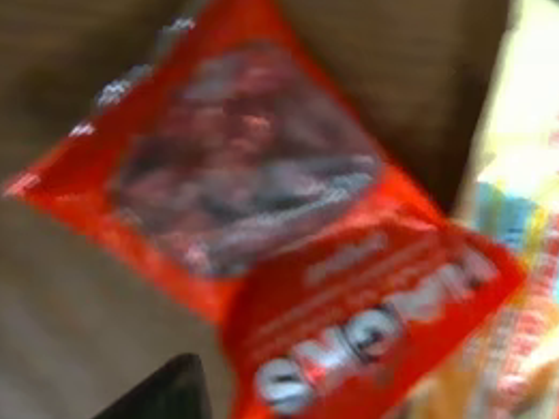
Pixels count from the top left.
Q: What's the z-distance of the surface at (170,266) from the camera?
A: 25.3 cm
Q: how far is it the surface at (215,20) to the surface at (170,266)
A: 8.5 cm
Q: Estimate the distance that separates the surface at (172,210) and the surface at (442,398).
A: 11.0 cm
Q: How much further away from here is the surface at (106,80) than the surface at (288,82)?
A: 4.8 cm
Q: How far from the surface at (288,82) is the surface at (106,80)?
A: 8.3 cm
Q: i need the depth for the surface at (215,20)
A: 24.1 cm
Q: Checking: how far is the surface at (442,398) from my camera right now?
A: 23.5 cm
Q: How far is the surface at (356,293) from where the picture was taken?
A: 23.5 cm
